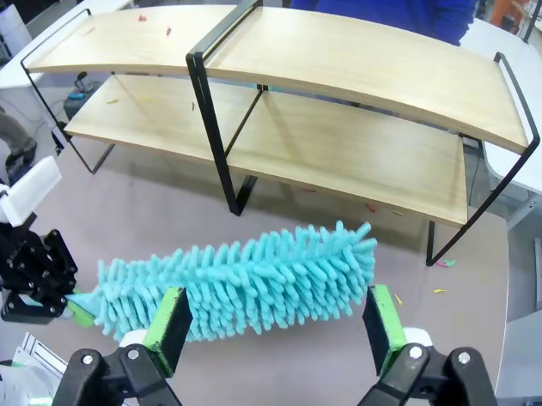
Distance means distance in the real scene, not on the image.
Between the spot at (428, 57) and the spot at (286, 83), the distance is 203 mm.
The image puts the spot at (192, 105) at a depth of 576 mm.
Of the spot at (76, 330) and the spot at (286, 83), nearest the camera position is the spot at (286, 83).
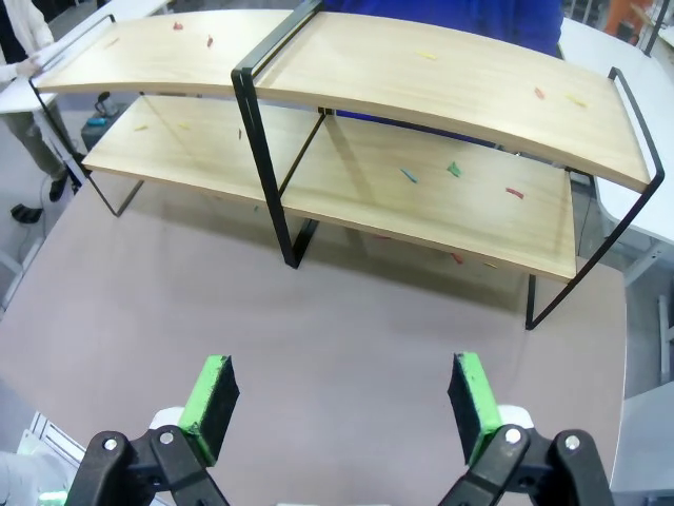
Between the spot at (334, 389) and the spot at (147, 375), the distance is 299 mm.
The image puts the spot at (511, 236) at a depth of 448 mm.
Of the spot at (22, 364) and the spot at (281, 475), nearest the camera position is the spot at (281, 475).
